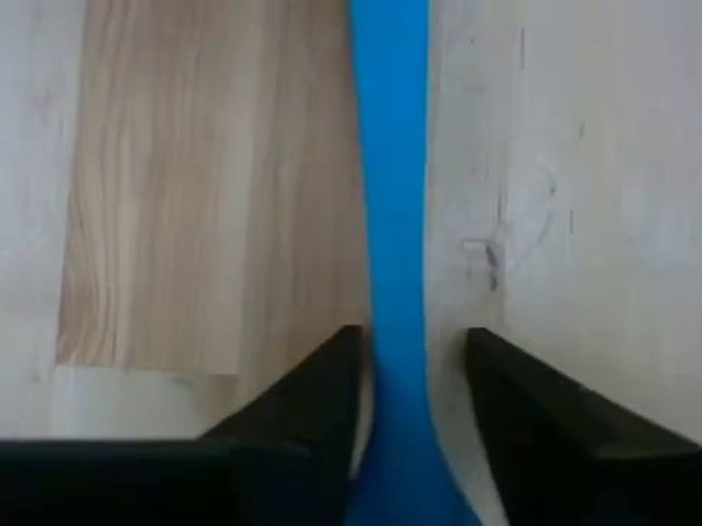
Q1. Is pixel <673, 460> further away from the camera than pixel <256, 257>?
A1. No

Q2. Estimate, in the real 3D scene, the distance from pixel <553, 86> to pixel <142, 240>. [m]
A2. Close to 0.097 m.

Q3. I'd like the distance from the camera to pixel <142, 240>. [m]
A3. Pixel <142, 240> sits about 0.107 m away.

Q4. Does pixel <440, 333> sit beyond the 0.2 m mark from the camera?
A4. No

